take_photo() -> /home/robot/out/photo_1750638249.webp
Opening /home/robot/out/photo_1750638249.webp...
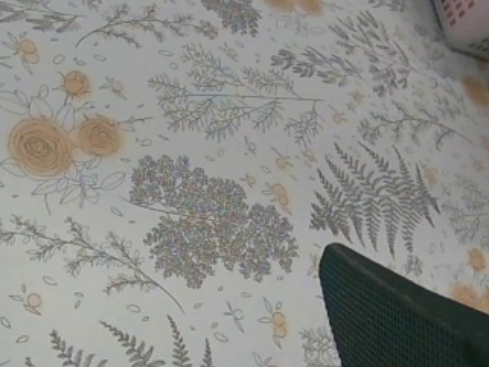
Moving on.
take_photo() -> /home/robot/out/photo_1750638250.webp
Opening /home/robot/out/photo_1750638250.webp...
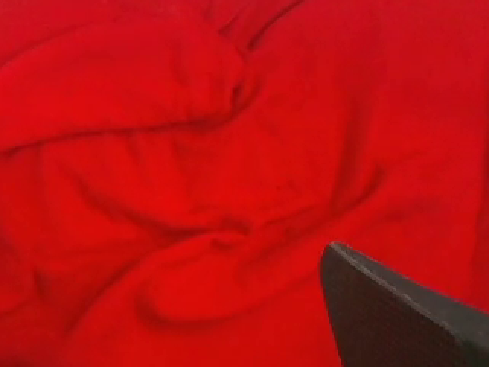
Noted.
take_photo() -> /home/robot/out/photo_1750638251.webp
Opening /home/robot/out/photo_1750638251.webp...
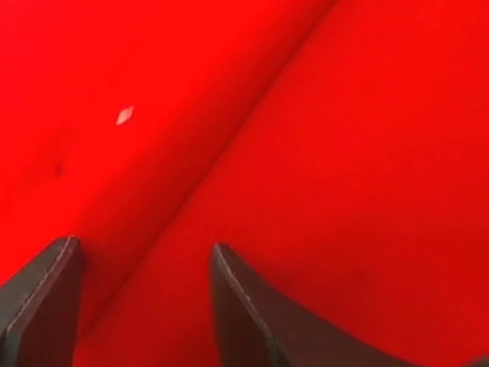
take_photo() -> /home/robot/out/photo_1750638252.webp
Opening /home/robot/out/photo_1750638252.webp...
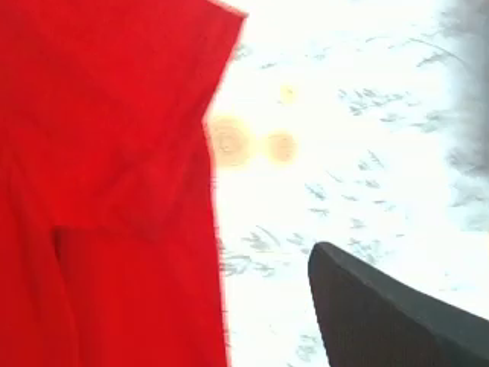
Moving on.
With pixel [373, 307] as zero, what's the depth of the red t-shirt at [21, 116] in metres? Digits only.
0.212

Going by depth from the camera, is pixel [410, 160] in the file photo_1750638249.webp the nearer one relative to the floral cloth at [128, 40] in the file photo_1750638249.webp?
no

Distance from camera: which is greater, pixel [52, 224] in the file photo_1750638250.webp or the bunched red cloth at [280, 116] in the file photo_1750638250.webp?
bunched red cloth at [280, 116] in the file photo_1750638250.webp

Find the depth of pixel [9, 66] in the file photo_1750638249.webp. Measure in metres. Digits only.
0.352

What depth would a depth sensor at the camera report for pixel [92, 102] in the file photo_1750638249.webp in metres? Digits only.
0.377

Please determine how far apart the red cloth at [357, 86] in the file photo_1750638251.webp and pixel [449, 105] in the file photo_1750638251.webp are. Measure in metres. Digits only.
0.021

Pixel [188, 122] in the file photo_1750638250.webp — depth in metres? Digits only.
0.298

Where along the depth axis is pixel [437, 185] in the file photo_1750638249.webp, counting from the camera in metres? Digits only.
0.563

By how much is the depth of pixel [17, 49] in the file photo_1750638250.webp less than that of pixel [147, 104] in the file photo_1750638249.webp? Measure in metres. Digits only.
0.140

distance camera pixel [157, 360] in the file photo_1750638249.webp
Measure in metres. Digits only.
0.333

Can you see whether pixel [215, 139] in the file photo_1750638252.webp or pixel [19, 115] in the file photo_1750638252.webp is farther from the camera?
pixel [215, 139] in the file photo_1750638252.webp

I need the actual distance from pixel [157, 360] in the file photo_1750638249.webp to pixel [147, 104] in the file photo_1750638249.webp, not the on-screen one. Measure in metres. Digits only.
0.170

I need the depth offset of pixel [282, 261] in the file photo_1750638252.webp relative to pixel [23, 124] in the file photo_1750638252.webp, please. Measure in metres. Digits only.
0.089

